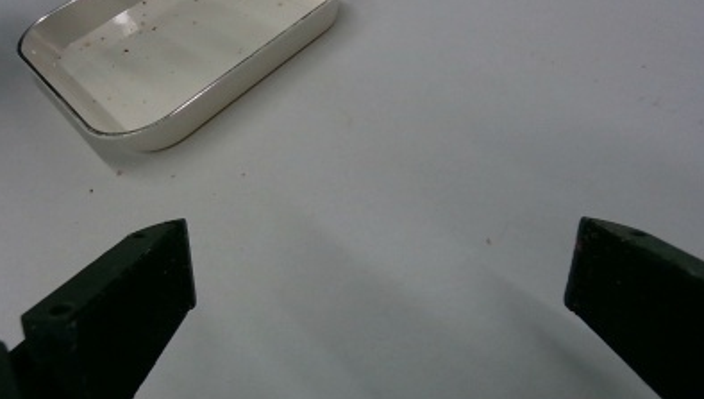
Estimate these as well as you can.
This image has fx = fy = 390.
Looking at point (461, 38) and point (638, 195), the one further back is point (461, 38).
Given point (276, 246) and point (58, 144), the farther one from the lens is point (58, 144).
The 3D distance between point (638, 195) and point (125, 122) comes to 21.5 cm.
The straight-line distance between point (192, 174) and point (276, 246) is 5.6 cm.
